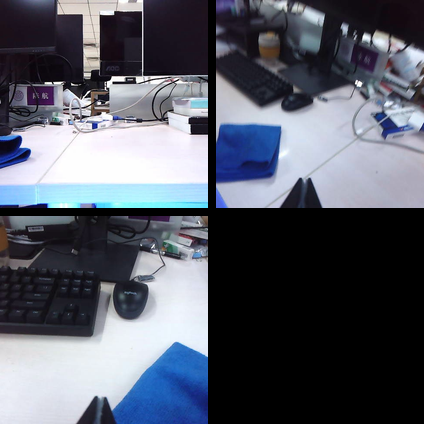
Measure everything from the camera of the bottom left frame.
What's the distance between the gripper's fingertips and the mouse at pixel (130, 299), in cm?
roughly 23.6 centimeters
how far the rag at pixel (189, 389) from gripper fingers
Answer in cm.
roughly 13.5 centimeters
